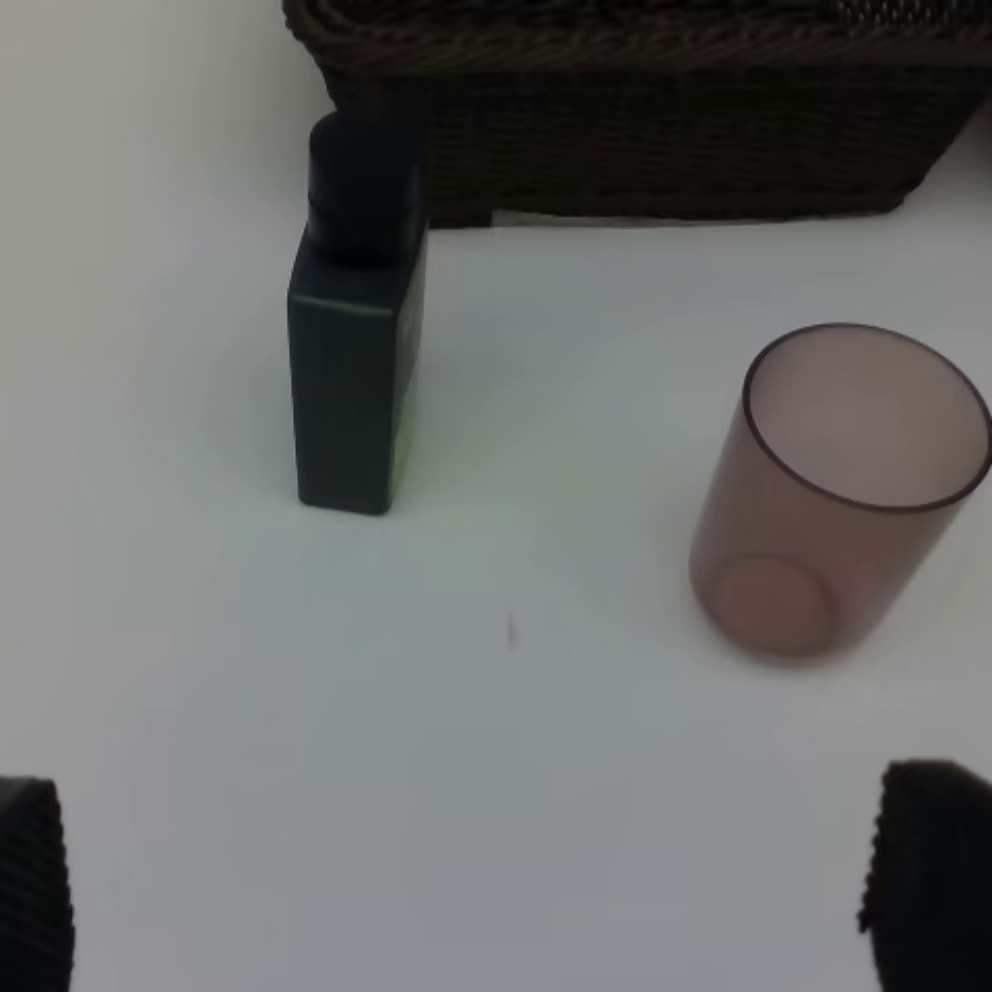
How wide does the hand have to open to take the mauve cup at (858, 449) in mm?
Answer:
66
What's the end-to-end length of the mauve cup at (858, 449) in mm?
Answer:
108
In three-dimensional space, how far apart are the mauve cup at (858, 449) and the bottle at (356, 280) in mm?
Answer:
167
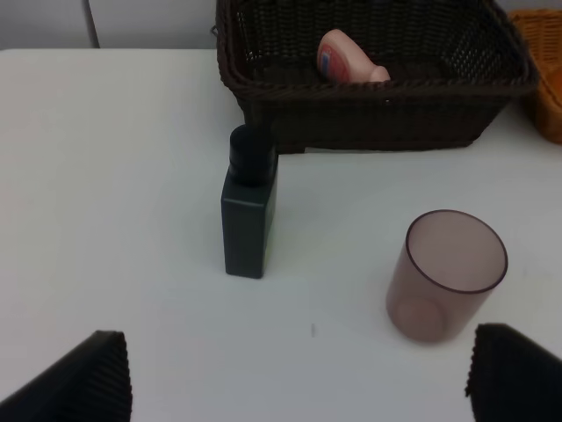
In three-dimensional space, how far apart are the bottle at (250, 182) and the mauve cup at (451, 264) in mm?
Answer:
165
